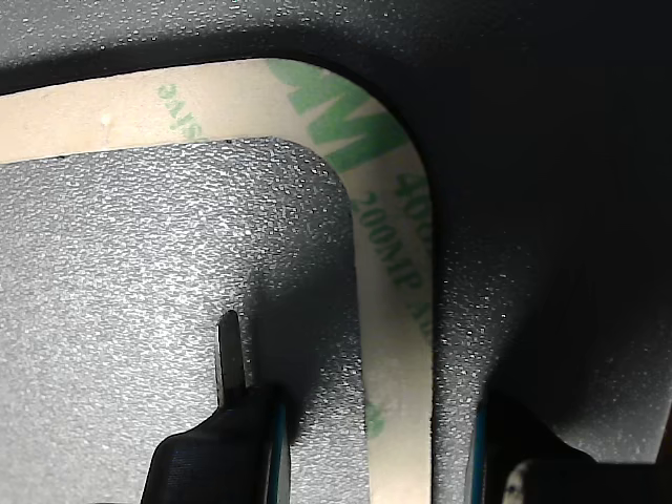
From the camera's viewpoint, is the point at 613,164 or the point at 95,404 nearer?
the point at 613,164

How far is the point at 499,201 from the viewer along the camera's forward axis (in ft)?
0.328

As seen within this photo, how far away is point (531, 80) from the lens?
9.1 centimetres

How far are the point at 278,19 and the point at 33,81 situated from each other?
0.039m

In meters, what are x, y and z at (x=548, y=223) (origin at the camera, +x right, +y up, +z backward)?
(0.029, 0.007, -0.101)

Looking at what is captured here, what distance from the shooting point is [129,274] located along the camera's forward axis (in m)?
0.111

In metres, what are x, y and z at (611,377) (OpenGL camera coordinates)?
(0.044, -0.018, -0.114)

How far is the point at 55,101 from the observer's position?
93 mm

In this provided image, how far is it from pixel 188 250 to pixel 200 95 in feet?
0.087

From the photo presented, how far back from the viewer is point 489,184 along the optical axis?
9.9cm

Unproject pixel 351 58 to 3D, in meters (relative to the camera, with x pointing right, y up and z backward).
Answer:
(0.000, 0.028, -0.092)

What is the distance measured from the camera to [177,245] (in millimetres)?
108

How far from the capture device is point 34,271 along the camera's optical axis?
0.369ft

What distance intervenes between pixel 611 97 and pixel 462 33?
23 mm

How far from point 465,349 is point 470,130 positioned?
1.42 inches

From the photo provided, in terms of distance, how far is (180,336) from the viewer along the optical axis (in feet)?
0.382

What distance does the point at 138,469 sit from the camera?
0.134 meters

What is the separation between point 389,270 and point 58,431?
0.077m

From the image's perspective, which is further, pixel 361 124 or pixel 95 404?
pixel 95 404
